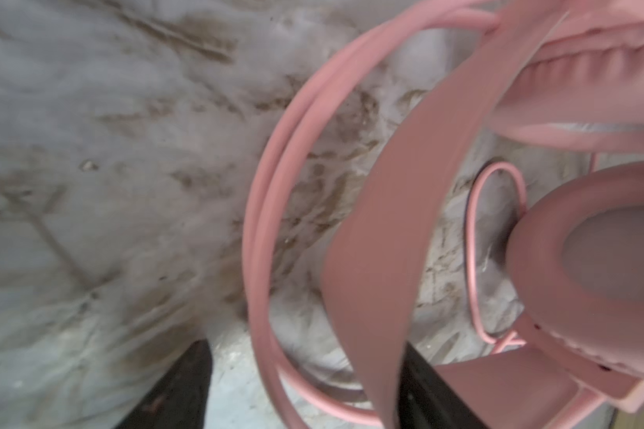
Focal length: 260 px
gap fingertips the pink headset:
13 centimetres
